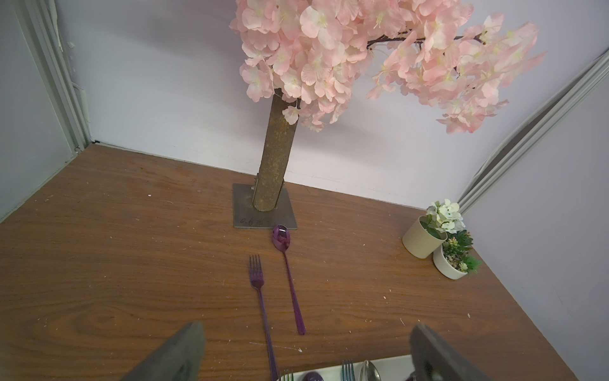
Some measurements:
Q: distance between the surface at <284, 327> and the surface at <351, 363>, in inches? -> 4.9 in.
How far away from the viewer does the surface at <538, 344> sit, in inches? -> 21.6 in.
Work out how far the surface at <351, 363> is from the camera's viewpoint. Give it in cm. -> 35.5 cm.
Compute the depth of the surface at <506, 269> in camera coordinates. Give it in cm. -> 70.4 cm.
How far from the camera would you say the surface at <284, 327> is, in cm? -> 36.5 cm.
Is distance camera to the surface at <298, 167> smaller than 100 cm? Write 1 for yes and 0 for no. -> 1
